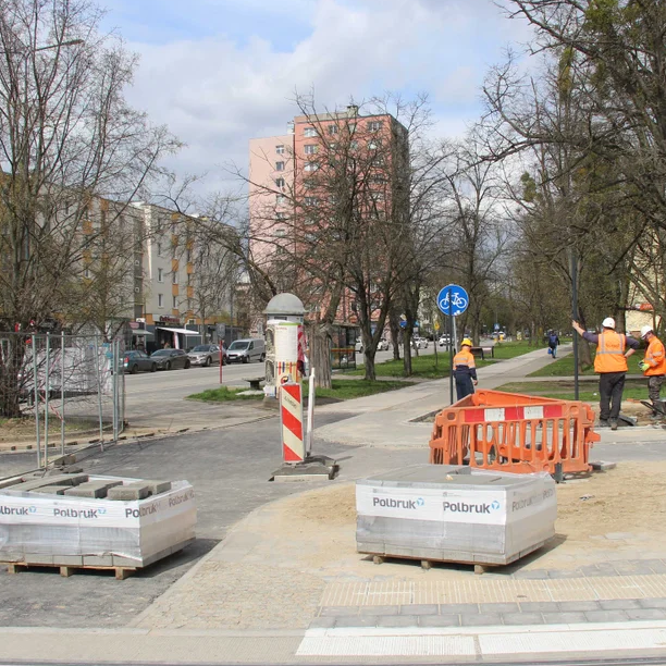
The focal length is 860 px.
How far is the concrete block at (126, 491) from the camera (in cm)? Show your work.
Edge pixels: (106, 495), (150, 489)
True size ≈ 36.5 cm
Size in pixels = √((150 − 106)² + (495 − 489)²) = 44 px
Distance = focal length × true size / size in pixels = 860 × 36.5 / 44 = 713.4 cm
